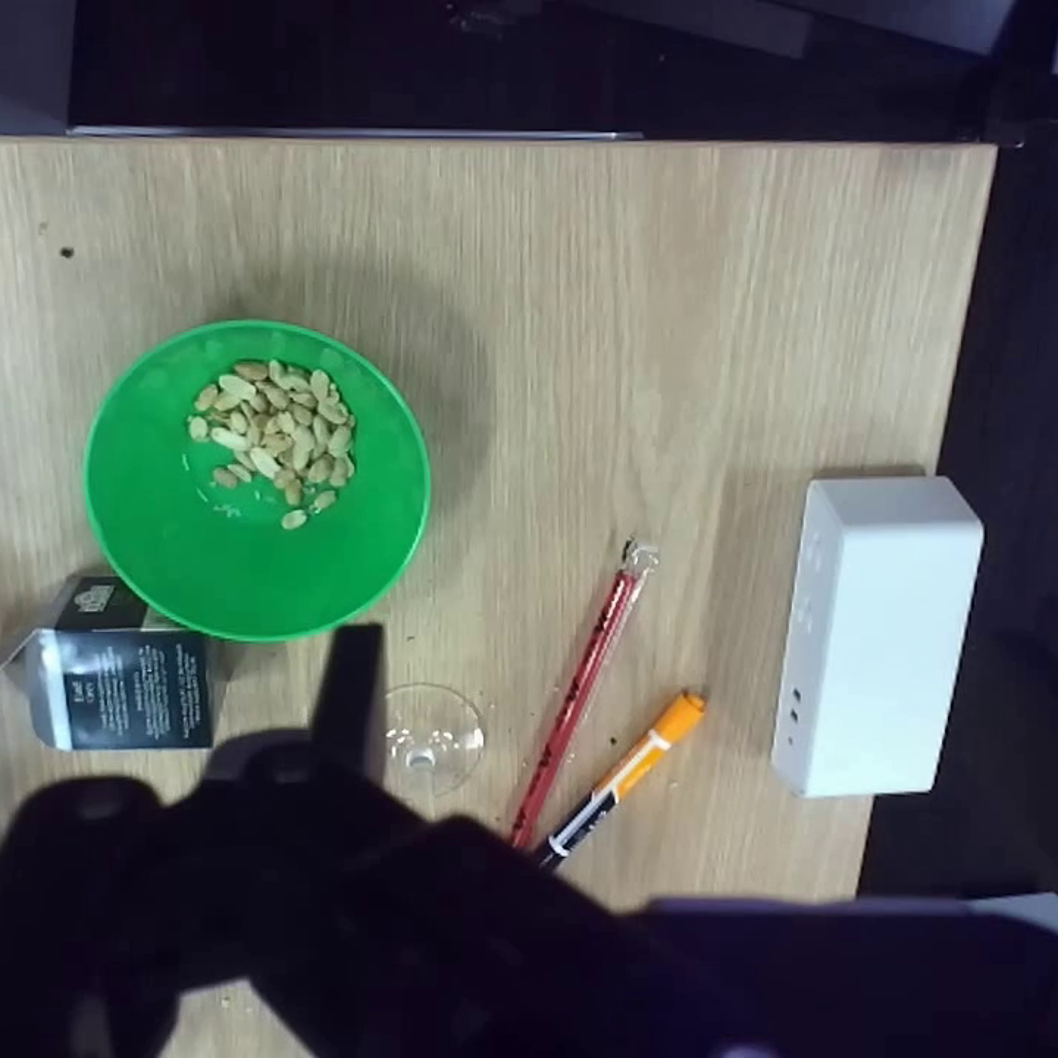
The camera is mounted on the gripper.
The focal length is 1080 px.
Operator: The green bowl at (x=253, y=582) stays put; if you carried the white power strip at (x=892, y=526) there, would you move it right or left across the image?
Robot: left
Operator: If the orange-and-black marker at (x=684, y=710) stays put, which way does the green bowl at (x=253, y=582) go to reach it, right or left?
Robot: right
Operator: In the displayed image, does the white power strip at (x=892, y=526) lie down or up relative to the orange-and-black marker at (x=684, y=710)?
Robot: up
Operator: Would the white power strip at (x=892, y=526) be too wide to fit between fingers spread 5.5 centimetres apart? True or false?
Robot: true
